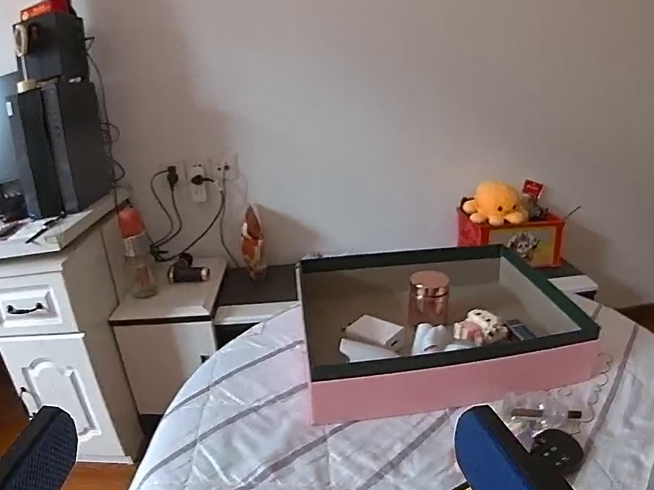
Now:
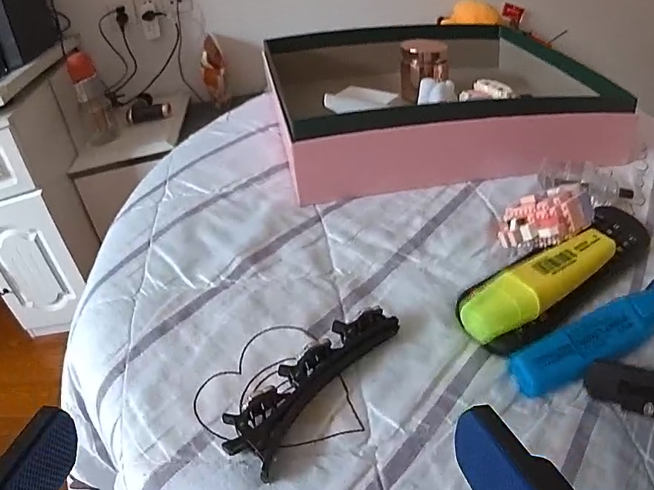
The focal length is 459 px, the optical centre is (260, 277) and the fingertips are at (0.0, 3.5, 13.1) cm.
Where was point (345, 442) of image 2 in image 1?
out of view
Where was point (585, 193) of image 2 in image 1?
[532, 424]
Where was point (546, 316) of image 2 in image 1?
out of view
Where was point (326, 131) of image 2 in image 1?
[338, 375]
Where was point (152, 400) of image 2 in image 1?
out of view
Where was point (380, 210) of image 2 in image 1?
[371, 435]
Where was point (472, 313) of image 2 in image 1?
out of view
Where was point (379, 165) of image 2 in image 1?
[376, 398]
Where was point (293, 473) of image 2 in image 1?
out of view
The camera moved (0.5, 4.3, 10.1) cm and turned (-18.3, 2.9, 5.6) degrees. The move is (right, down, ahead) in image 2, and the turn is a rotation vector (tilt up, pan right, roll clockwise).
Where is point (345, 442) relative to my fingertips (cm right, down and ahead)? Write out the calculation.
In image 1: out of view, so can't triangulate
Depth by eye ≈ 16.3 cm
Right of the camera ≈ 3.2 cm
Down from the camera ≈ 6.2 cm
Offset = (right, down, depth) - fingertips = (3.2, 6.2, 16.3) - (0.0, 3.5, 13.1) = (3.2, 2.7, 3.2) cm
Between the fingers? no
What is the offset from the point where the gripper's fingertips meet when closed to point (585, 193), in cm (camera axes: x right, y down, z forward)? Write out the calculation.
In image 1: (532, 424)
Lens distortion: too large to triangulate
Depth by eye ≈ 19.5 cm
Right of the camera ≈ 17.1 cm
Down from the camera ≈ -4.5 cm
Offset = (right, down, depth) - fingertips = (17.1, -4.5, 19.5) - (0.0, 3.5, 13.1) = (17.1, -8.0, 6.4) cm
Between the fingers? no
